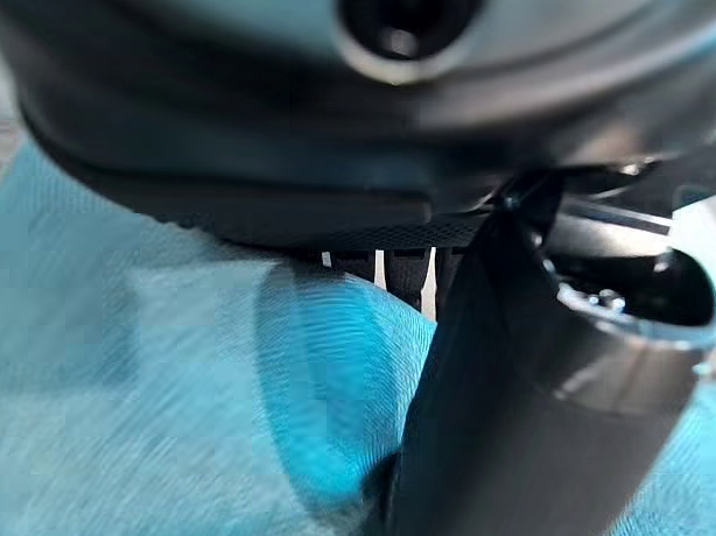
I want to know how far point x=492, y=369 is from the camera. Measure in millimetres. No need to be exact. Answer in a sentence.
The distance between the camera and point x=492, y=369 comes out to 60 millimeters.
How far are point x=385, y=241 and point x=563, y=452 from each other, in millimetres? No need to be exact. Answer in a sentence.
The vector from point x=385, y=241 to point x=563, y=452 has a length of 56 millimeters.
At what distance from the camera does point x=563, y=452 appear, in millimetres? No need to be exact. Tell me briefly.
The camera sees point x=563, y=452 at a depth of 57 millimeters.
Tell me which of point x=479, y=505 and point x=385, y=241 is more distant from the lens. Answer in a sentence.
Between point x=479, y=505 and point x=385, y=241, the one lying at greater depth is point x=385, y=241.
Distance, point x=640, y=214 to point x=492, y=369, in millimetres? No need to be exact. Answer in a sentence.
Measured in 3D, the distance from point x=640, y=214 to point x=492, y=369 is 37 millimeters.
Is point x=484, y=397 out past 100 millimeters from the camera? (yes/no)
no
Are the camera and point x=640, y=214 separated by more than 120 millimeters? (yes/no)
no
